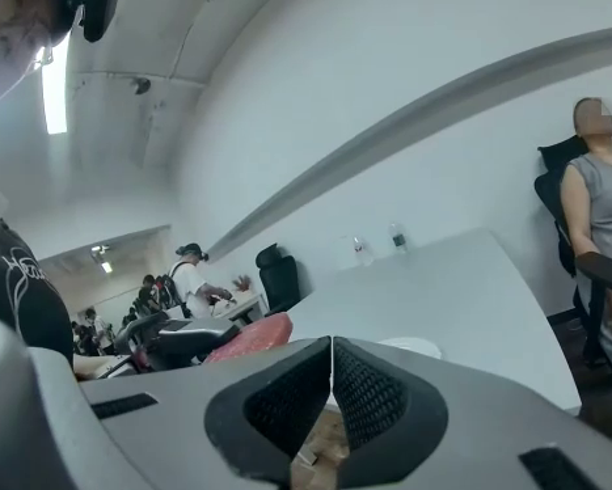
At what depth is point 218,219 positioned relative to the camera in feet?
6.679

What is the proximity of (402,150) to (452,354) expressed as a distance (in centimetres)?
102.9

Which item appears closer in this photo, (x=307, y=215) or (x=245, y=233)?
(x=307, y=215)

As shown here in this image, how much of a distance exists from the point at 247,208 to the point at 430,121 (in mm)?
1472

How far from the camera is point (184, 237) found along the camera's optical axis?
2.738 meters

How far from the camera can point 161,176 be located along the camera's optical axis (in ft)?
8.715

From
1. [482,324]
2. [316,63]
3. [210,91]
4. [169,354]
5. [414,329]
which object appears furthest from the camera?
[210,91]

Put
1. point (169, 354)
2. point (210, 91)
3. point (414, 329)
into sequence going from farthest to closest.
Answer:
point (210, 91), point (414, 329), point (169, 354)

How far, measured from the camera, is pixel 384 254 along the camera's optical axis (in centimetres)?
117.6

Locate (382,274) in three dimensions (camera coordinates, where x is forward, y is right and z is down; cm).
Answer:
(88.6, 35.7, 14.1)

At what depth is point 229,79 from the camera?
57.35 inches

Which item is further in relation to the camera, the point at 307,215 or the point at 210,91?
the point at 210,91

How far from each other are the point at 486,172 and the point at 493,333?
896 mm

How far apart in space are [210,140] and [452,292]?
2288 mm

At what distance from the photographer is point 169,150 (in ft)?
8.080

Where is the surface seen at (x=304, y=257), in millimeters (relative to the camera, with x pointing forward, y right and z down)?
(1603, -12, 101)

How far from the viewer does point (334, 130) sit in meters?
1.021

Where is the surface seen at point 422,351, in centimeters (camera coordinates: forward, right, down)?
(29.4, 20.6, 19.6)

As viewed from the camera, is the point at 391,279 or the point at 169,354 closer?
the point at 169,354

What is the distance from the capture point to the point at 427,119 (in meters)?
0.813

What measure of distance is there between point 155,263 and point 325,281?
4839 mm

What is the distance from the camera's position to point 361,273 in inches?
42.89

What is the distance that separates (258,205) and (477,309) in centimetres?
152.6
